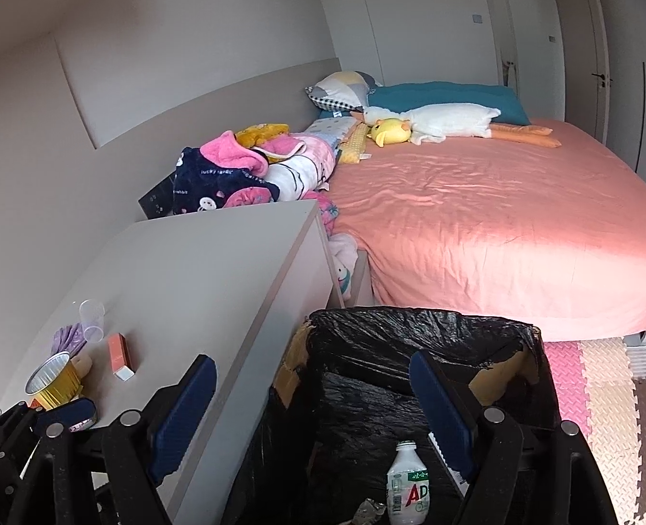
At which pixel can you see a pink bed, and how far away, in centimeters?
[503,226], 75.2 centimeters

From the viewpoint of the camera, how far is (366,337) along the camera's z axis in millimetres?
387

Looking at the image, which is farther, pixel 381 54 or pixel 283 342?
pixel 381 54

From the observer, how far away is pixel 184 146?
30.60 inches

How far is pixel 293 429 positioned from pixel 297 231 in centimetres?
27.3

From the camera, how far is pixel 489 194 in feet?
2.906

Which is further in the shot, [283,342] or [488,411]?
[283,342]

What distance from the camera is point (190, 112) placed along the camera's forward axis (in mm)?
780

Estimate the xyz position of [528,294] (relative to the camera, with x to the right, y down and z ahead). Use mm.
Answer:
(635, 88, 742)

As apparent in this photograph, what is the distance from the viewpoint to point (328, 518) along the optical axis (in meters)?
0.312

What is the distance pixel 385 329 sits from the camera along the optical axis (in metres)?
0.371

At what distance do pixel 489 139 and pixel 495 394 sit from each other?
4.429 ft

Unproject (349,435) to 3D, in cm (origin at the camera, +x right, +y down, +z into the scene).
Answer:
(4.4, 27.6, 41.2)

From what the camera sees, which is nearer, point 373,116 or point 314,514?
point 314,514

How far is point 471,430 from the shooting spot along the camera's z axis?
0.064 meters

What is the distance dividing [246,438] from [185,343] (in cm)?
12.2

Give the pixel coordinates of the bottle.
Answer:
[407,486]

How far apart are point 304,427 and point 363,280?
0.494m

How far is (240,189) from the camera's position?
0.652 m
